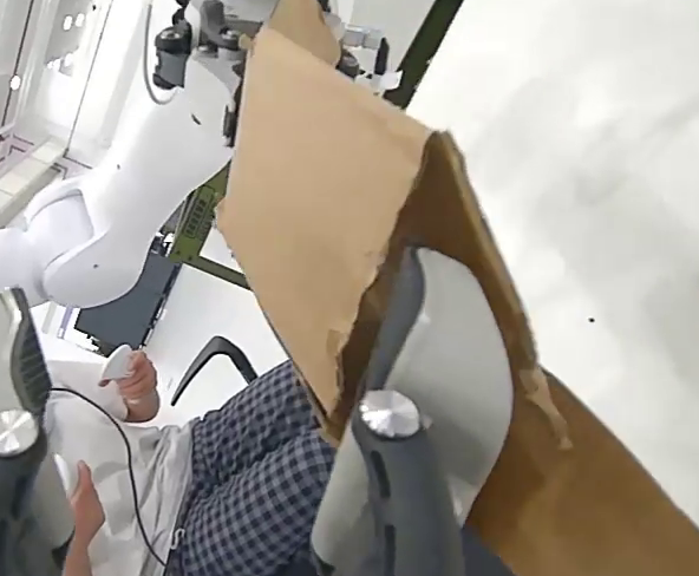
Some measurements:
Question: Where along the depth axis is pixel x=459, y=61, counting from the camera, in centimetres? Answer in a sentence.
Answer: I'd say 57.2 cm.

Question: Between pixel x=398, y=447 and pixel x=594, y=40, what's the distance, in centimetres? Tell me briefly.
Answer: Estimated: 39.7 cm.

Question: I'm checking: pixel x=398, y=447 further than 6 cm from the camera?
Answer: Yes

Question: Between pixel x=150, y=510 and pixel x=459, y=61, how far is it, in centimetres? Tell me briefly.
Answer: Looks like 80.9 cm.

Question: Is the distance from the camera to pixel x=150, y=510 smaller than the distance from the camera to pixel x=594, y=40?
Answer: No

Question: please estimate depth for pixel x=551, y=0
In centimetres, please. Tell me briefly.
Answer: 45.9 cm.

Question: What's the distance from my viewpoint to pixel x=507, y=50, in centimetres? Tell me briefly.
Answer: Around 49.7 cm.

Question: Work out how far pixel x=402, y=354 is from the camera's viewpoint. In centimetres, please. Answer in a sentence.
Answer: Pixel x=402, y=354 sits about 9.5 cm away.

